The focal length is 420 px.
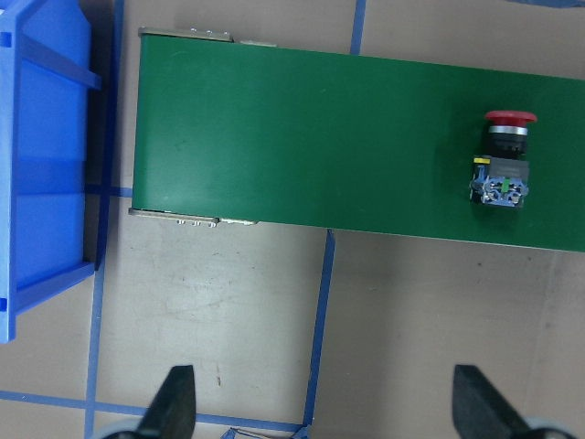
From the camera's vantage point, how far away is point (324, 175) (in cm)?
37.3

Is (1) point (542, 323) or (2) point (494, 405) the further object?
(1) point (542, 323)

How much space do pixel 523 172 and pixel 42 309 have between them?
490 millimetres

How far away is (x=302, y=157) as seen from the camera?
37.1 cm

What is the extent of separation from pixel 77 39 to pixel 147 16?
2.86 inches

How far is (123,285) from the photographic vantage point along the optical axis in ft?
1.481

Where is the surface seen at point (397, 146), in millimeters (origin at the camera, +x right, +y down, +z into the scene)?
(90, -65, 372)

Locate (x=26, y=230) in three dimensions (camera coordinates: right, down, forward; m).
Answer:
(-0.214, 0.008, 0.338)

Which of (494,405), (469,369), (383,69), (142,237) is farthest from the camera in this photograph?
(142,237)

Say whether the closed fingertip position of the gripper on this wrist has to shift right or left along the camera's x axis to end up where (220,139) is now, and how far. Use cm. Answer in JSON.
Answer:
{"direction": "left", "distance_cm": 7.7}

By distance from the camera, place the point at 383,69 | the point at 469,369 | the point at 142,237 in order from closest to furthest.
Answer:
1. the point at 469,369
2. the point at 383,69
3. the point at 142,237

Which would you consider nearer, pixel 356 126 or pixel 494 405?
pixel 494 405

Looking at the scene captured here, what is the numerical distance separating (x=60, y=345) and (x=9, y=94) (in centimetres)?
28.0

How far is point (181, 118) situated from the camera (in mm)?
366

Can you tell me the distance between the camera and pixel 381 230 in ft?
1.235

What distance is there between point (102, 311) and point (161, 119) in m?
0.224

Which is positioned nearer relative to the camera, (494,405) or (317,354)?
(494,405)

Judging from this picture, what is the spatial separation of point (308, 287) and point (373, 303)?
7.2cm

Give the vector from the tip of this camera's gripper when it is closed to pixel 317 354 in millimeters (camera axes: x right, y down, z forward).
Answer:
(12, 87, 300)

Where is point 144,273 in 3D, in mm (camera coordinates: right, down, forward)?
(-159, 56, 450)

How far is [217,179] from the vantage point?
14.64 inches

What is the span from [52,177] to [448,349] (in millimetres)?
427

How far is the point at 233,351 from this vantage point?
46.0 cm

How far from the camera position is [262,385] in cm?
46.4

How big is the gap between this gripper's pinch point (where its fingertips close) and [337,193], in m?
0.231

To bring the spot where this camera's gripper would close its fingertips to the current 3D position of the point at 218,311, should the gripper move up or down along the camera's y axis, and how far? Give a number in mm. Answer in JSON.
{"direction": "down", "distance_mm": 39}

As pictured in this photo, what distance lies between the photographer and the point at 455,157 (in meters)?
0.374
